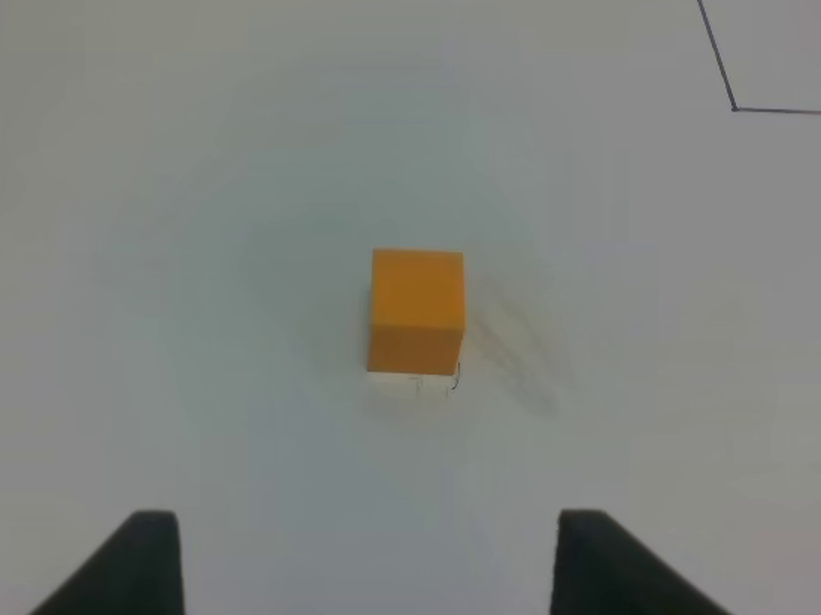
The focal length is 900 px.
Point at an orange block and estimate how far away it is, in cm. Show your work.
Pixel: (418, 314)
Edge pixels: (414, 372), (421, 251)
Span in pixels = √((421 - 414)² + (372 - 251)²) = 121 px
True span ≈ 5.2 cm
Distance from the camera = focal length · true span / span in pixels = 900 · 5.2 / 121 = 38.7 cm
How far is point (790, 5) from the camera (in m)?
0.529
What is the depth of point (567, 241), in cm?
43.5
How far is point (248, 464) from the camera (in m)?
0.371
